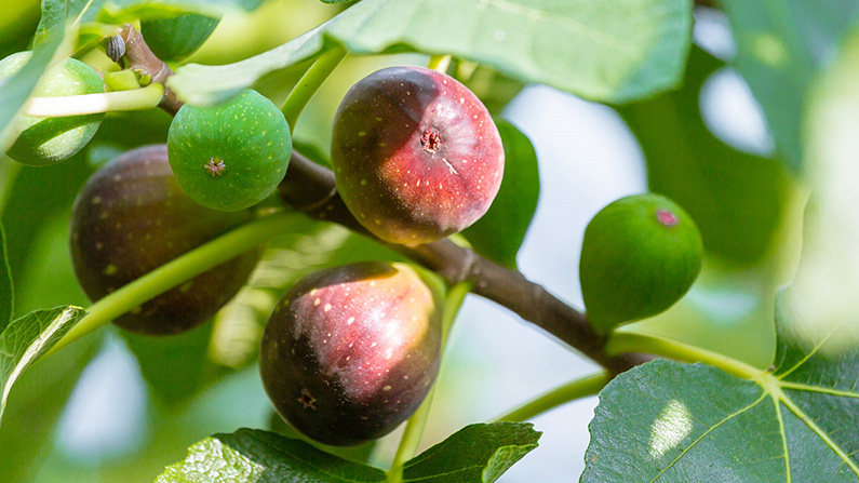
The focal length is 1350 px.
The physical length of the fig stem @ (178, 273) comes to roughly 3 inches.
The fig @ (148, 240) is approximately 2 inches in width.
The direct distance between the small twig @ (435, 254) and the fig @ (148, 240) works out to 3 inches.
